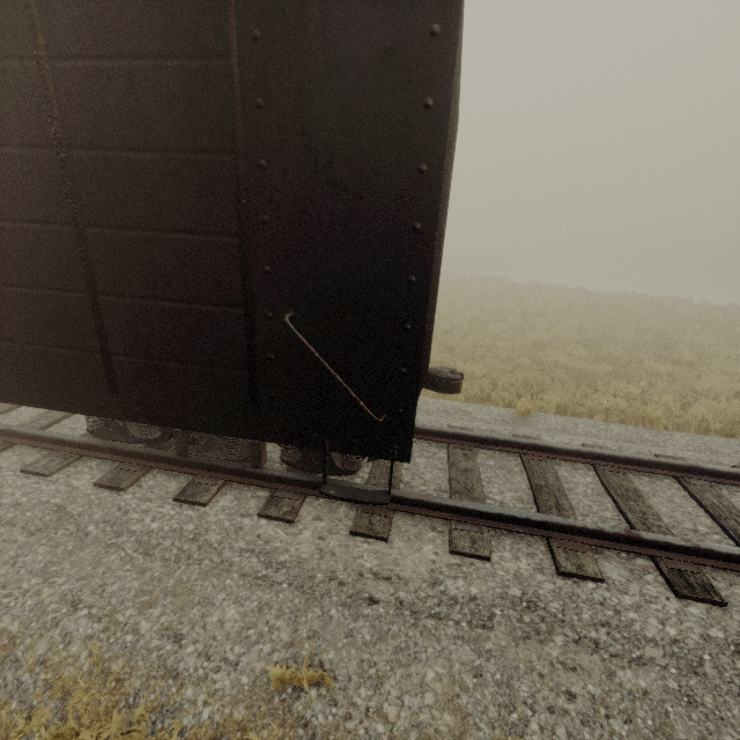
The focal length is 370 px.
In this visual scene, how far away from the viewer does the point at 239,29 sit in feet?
7.16

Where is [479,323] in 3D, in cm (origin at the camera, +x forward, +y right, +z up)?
(1404, 415, 178)

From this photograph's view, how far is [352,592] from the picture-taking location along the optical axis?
329 cm

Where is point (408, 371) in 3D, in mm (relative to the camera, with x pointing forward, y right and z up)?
(2754, 288, -13)

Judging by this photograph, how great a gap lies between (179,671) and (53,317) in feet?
9.75

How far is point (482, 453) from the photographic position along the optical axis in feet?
17.2

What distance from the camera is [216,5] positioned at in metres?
2.16

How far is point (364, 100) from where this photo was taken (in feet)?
7.22

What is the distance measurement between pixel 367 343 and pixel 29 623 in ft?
11.4

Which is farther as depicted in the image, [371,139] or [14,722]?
[14,722]

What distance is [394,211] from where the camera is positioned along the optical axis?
2385mm

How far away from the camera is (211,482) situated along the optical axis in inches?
168

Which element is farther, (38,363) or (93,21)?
(38,363)

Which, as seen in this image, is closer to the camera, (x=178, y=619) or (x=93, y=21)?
(x=93, y=21)

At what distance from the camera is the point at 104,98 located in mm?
2449

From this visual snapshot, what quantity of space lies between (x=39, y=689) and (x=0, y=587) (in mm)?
1053

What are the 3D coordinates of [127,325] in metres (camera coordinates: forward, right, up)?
(3.03, -1.99, 0.36)

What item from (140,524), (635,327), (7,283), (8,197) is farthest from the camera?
(635,327)

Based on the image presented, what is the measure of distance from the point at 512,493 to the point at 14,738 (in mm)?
4686

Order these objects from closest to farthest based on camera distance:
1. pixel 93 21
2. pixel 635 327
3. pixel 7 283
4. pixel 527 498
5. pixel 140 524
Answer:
pixel 93 21, pixel 7 283, pixel 140 524, pixel 527 498, pixel 635 327

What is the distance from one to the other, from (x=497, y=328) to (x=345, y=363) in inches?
427

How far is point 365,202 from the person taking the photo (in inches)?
94.3

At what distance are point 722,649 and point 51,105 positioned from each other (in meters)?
6.37
